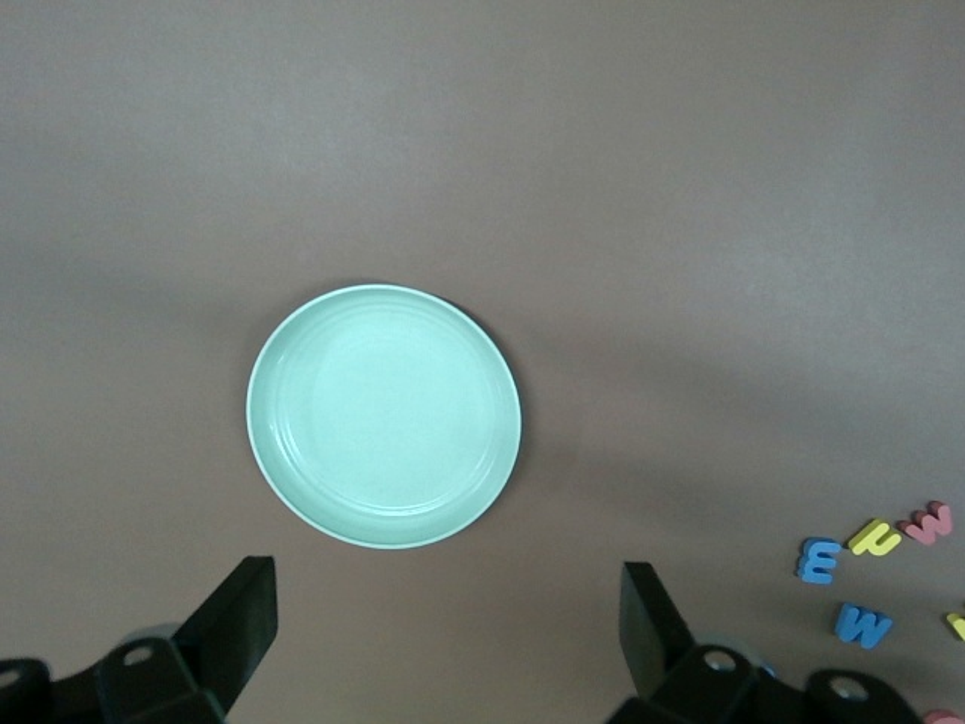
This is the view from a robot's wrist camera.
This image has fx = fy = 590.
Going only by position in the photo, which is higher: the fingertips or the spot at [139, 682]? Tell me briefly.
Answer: In the photo, the fingertips appear higher than the spot at [139, 682].
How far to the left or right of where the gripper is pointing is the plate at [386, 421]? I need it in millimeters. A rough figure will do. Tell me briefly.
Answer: Maybe 66 millimeters to the left.
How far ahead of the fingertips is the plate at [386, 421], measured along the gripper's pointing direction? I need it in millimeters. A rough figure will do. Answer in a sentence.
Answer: I'd say 280 millimeters.
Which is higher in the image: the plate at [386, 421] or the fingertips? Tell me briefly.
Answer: In the image, the plate at [386, 421] appears higher than the fingertips.
